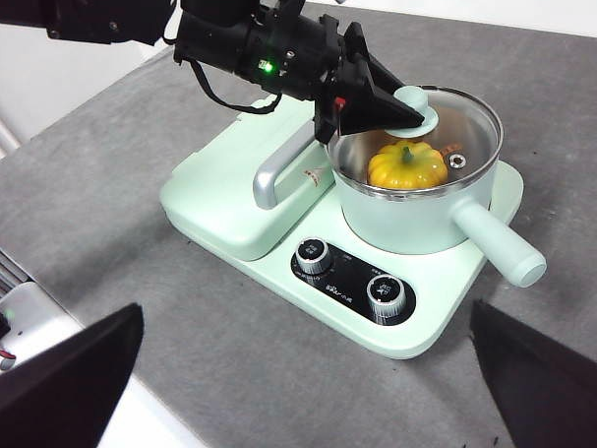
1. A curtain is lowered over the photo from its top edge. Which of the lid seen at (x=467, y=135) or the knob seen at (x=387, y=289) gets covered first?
the lid
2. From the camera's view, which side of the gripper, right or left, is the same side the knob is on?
right
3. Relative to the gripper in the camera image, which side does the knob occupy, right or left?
right
